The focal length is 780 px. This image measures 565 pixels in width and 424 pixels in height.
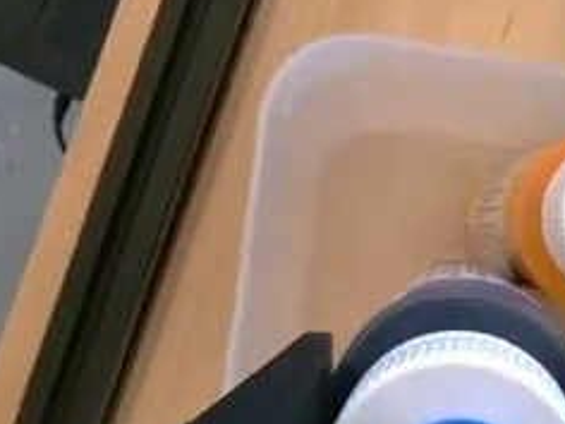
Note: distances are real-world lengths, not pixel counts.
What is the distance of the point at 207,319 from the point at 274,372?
0.13m

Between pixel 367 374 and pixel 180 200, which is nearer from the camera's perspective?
pixel 367 374

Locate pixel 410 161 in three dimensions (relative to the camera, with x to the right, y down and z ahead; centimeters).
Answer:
(3.6, -1.4, 21.1)

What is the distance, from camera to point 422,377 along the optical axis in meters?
0.08

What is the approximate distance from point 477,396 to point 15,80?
43.71 inches

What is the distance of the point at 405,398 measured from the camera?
0.08 metres

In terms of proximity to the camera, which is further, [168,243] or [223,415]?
[168,243]

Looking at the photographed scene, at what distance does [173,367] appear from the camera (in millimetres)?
219

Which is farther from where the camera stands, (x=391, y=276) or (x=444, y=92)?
(x=391, y=276)

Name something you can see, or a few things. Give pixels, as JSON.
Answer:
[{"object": "clear bin", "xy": [322, 106]}]

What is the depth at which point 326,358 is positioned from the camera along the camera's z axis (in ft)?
0.32

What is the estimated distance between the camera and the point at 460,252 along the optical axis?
20.9 cm

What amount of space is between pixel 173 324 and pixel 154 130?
5.4cm

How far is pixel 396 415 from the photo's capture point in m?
0.08

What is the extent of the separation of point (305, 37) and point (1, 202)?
0.96 m

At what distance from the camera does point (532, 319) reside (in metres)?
0.09

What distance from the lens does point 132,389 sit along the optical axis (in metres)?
0.22

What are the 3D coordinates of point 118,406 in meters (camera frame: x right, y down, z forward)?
(-0.044, 0.054, 0.219)
